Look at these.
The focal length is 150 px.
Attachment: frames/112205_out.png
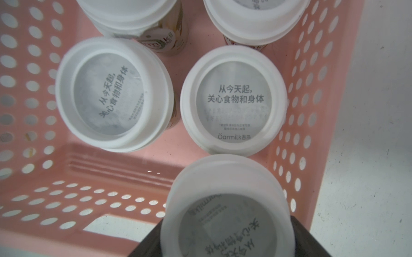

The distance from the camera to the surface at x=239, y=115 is 104 millimetres.
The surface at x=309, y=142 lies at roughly 108 millimetres from the camera.
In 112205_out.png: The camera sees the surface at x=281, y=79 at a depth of 98 millimetres.
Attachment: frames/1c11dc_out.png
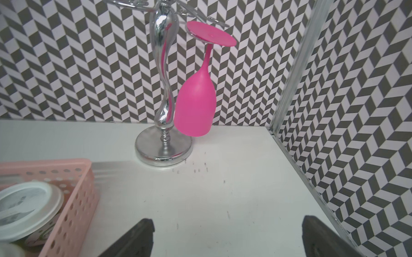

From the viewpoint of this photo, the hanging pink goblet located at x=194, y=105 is 280 millimetres away.
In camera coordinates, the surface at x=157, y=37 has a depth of 277 millimetres.
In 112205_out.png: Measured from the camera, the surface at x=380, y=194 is 162 millimetres away.
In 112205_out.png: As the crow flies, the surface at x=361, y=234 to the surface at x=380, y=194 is 50 millimetres.
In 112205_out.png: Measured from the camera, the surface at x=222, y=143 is 102 millimetres away.
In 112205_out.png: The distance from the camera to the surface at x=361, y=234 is 166 millimetres.
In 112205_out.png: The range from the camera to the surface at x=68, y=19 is 181 millimetres.
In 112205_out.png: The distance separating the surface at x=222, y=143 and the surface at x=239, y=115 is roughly 22 millimetres.
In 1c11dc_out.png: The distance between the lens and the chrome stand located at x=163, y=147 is 404 millimetres.
